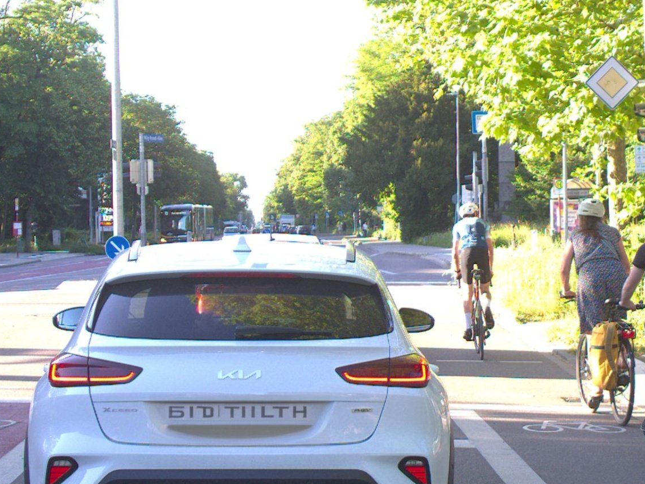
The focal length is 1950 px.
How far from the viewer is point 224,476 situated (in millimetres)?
7456

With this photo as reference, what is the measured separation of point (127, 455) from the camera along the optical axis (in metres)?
7.55

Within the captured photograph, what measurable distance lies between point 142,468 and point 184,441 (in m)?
0.25

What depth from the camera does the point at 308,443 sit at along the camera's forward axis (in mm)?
7563

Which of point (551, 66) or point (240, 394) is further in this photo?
point (551, 66)

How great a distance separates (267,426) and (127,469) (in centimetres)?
57

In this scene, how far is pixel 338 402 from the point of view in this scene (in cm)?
755

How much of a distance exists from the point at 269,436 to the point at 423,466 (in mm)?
622

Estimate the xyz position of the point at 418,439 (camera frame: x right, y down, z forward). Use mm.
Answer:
(376, 773, 7674)

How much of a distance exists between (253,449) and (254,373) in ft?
0.95

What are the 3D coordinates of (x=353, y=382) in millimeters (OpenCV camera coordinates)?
(122, 543, 7606)

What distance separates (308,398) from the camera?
7.56 meters

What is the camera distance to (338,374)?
7588mm

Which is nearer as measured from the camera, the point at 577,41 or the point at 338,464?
the point at 338,464

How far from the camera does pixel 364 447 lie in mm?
7583

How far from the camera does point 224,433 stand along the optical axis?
752 cm

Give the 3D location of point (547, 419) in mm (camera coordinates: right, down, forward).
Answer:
(1843, 1450, 15988)

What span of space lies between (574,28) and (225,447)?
15.5m

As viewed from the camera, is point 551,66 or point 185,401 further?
point 551,66

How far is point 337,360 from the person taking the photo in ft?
25.0

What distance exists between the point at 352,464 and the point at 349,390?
0.29m
